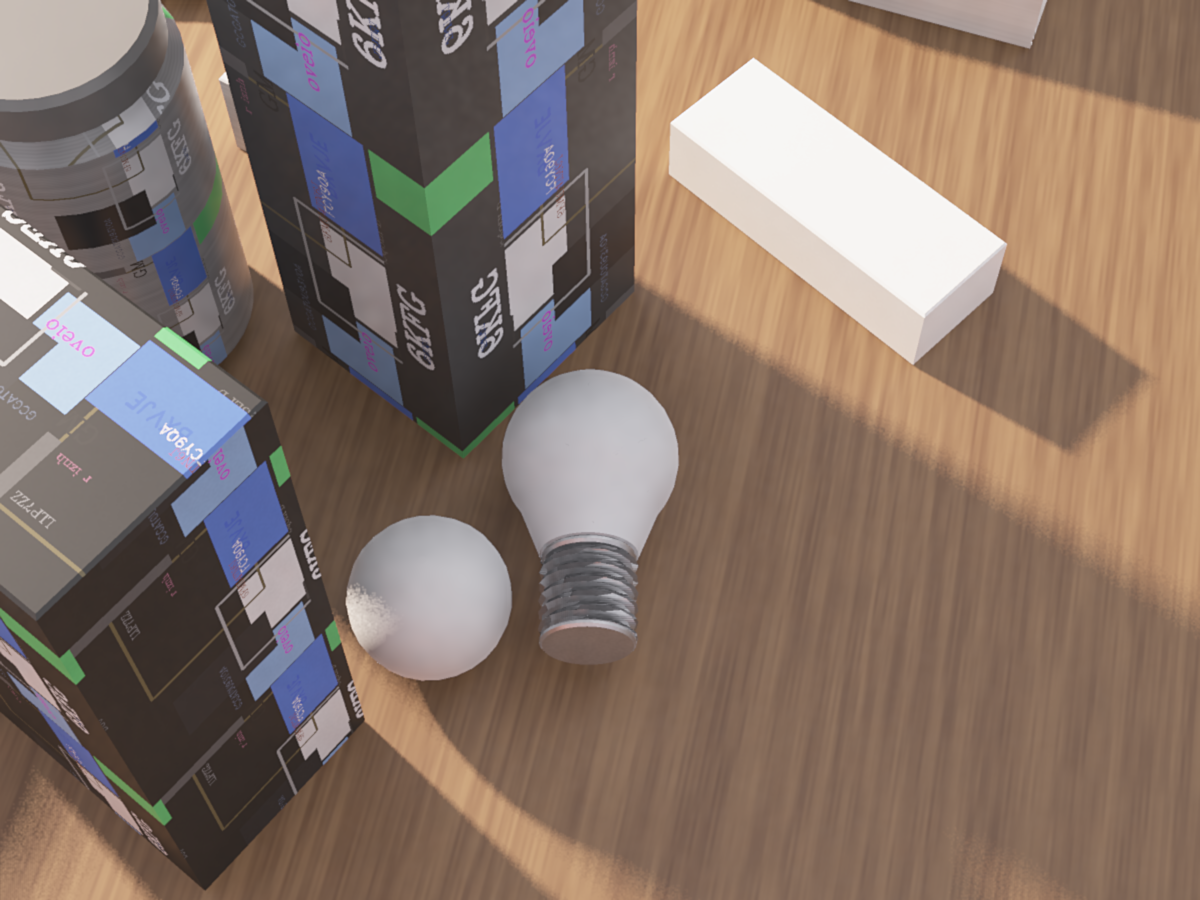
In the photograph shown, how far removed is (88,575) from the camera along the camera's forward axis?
343mm

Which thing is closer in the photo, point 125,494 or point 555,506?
point 125,494

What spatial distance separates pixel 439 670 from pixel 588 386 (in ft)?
0.274

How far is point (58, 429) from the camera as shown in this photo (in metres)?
0.356

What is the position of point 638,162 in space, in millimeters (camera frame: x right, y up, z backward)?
(12, 90, -591)

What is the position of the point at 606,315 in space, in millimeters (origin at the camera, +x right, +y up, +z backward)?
(2, 40, -559)

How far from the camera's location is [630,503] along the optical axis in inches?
19.24

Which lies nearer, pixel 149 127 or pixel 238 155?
pixel 149 127

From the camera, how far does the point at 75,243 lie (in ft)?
1.573

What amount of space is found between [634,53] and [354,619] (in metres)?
0.160

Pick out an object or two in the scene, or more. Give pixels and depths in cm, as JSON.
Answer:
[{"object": "bulb", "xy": [589, 504], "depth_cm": 48.5}, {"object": "ball", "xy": [429, 597], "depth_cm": 47.0}]

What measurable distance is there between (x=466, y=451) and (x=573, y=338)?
47 mm

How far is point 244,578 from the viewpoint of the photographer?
15.51 inches

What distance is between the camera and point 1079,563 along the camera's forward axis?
1.702 ft

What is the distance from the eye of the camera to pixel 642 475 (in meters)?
0.491

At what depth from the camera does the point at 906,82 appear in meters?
0.607

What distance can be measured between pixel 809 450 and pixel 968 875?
0.129m
